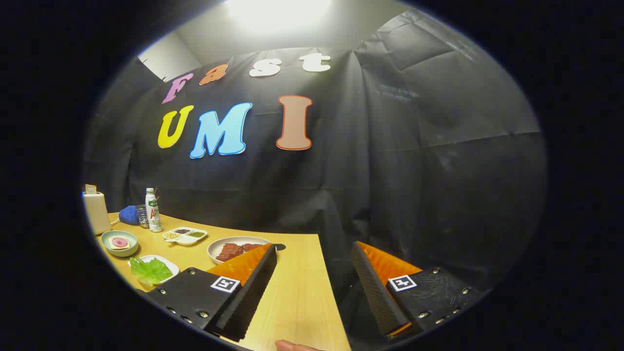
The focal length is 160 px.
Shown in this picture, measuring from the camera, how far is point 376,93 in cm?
56.3

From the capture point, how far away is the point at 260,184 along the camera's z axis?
0.612m

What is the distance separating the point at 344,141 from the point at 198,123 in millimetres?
729

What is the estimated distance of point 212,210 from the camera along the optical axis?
593 mm

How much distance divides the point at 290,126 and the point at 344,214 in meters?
0.463

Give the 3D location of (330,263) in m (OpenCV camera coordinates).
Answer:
(0.056, 0.398, 0.596)

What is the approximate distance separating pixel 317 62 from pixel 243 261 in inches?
36.51

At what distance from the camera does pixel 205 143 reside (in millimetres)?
596

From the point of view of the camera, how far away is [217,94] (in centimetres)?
60.6

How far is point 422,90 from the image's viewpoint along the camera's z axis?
1.519 ft

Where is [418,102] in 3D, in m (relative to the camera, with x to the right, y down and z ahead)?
(0.434, -0.388, 0.498)

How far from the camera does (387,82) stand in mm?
532

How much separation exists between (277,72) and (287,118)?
348mm

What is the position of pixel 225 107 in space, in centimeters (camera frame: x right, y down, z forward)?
(-44.2, -41.4, 60.3)

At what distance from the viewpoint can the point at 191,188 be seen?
0.593 meters

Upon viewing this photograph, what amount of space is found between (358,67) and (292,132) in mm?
500

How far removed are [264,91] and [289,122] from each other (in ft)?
0.818

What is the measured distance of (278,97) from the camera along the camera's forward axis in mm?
615
